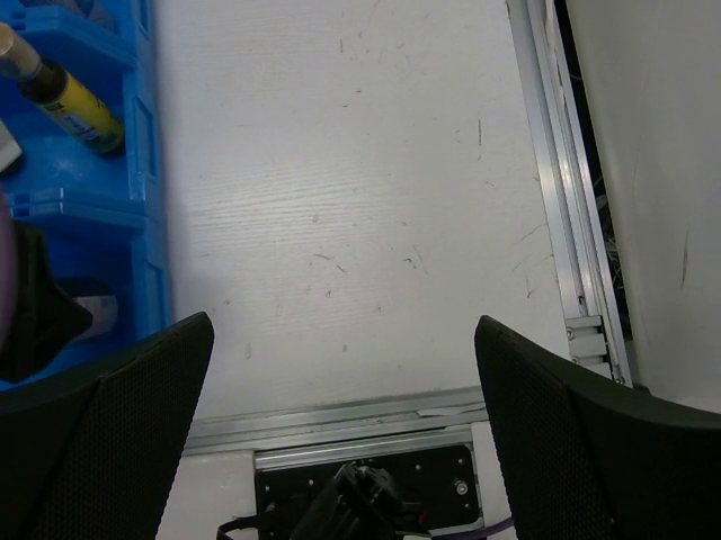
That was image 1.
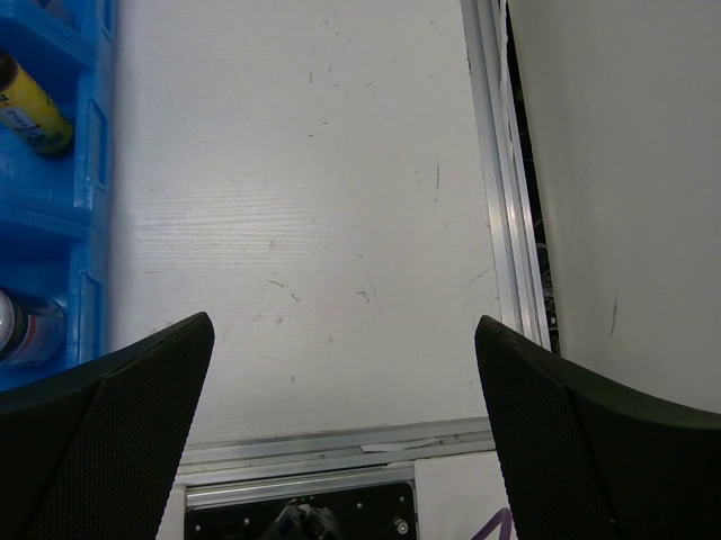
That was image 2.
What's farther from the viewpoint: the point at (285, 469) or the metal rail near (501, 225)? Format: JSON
{"result": "metal rail near (501, 225)"}
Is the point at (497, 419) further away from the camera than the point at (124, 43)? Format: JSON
{"result": false}
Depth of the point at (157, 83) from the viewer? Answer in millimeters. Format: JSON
{"result_mm": 438}
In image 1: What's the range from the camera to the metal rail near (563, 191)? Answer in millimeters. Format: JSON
{"result_mm": 462}
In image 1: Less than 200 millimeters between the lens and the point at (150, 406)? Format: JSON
{"result": true}
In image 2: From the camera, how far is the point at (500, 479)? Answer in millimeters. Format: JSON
{"result_mm": 427}
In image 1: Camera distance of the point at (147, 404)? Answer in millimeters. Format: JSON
{"result_mm": 104}
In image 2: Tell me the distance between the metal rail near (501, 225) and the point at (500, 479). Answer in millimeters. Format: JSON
{"result_mm": 264}
